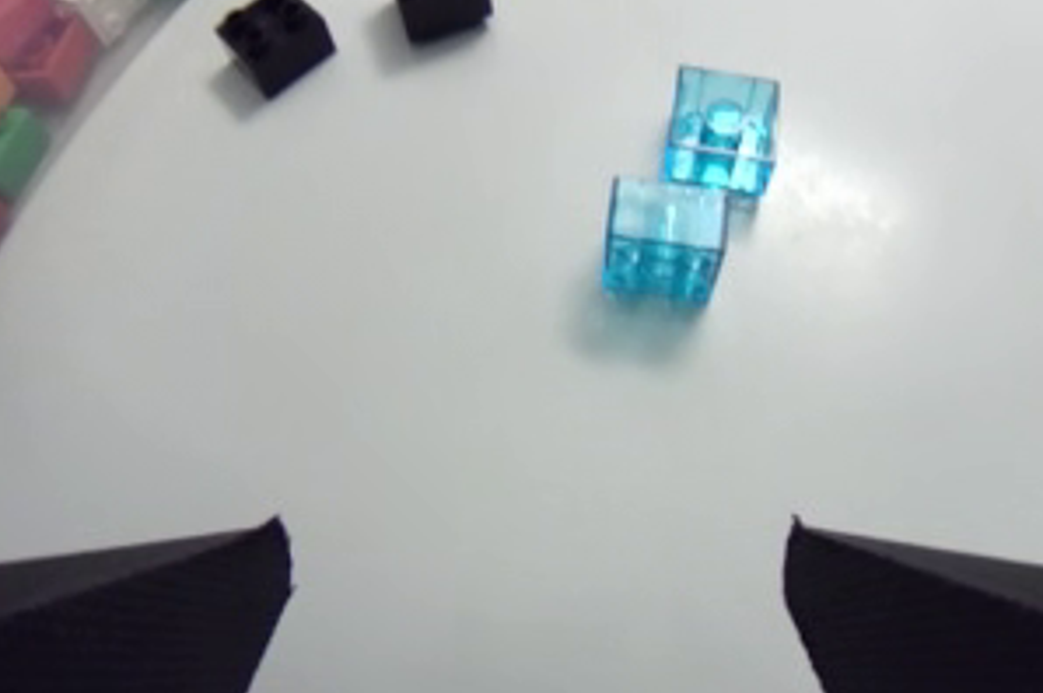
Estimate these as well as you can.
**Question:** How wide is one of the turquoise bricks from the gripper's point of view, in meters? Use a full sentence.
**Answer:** To fit around one of the turquoise bricks, the fingers should spread 0.030 m.

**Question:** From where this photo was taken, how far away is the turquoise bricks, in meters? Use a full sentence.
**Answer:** The depth at the turquoise bricks is 0.204 m.

